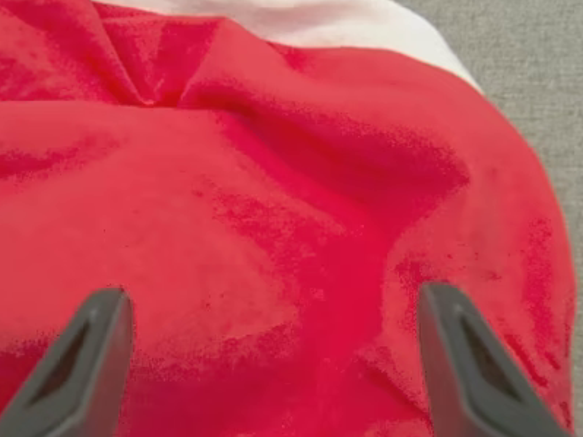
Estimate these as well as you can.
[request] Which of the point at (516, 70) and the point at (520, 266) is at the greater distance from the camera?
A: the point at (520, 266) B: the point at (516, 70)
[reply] B
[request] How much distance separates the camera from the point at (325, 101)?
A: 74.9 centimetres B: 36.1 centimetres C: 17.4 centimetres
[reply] C
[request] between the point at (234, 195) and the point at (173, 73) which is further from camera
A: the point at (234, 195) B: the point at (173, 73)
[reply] B
